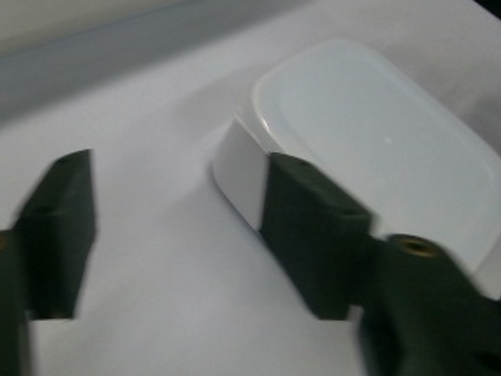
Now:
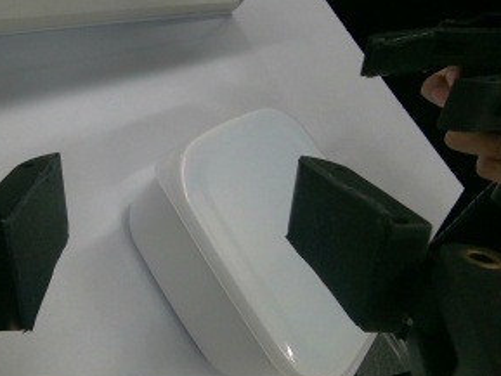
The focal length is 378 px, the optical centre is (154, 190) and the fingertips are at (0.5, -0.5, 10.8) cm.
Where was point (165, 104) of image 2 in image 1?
[231, 65]
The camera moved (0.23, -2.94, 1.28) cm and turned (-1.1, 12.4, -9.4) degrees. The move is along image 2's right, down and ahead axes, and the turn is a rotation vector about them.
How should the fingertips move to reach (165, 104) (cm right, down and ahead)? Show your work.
In image 1: (231, 65)
Lens distortion: small
With the camera's turn undone = (231, 65) rotated by (1.1, -12.4, 9.4) degrees = (168, 68)
Disparity in y = 68 - 104 = -36 px
Pixels from centre = 68 - 190 = -122 px
Depth = (focal length × move down - pixels from centre × move ahead) / disparity = (378 × (-2.94) - (-122) × 1.28) / (-36) = (-1111.32 - (-156.16)) / (-36) = -955.16 / (-36) = 26.5 cm
Right of the camera = (x - centre x) × depth / focal length = (165 - 154) × 26.5 / 378 = 0.8 cm
Down from the camera = (y - centre y) × depth / focal length = (104 - 190) × 26.5 / 378 = -6.0 cm
From the fingertips = (right, down, depth) - fingertips = (0.8, -6.0, 26.5) - (0.5, -0.5, 10.8) = (0.3, -5.5, 15.7) cm
Is that point where the fingertips would close? no
